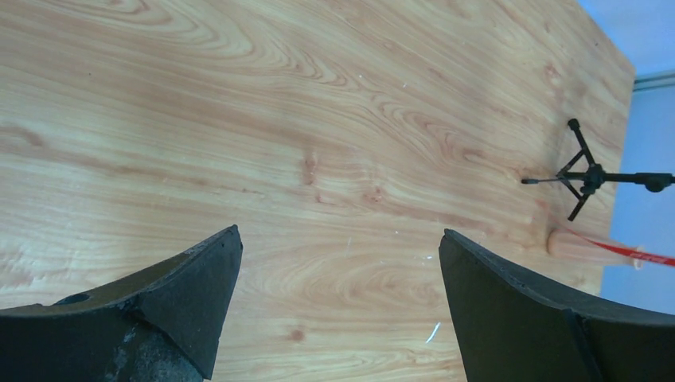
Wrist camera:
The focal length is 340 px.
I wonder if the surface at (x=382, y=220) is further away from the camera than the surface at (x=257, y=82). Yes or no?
Yes.

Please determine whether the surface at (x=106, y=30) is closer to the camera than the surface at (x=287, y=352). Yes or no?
Yes.

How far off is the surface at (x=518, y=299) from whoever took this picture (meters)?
Approx. 0.083 m.

